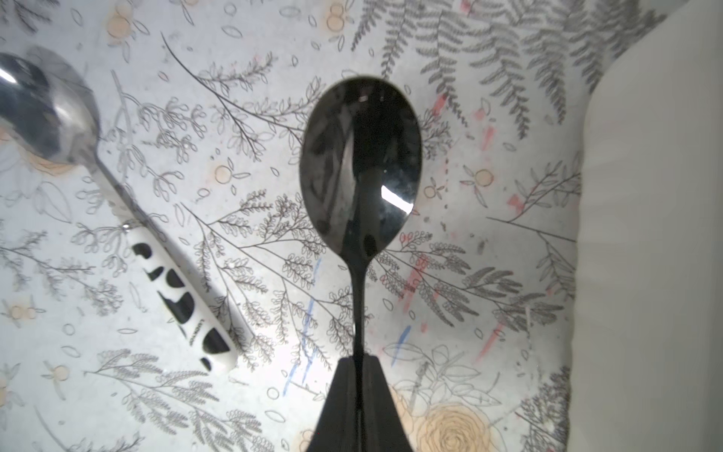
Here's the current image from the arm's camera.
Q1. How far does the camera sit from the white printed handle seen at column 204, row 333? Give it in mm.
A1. 120 millimeters.

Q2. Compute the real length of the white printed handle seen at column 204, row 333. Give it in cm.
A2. 8.1 centimeters.

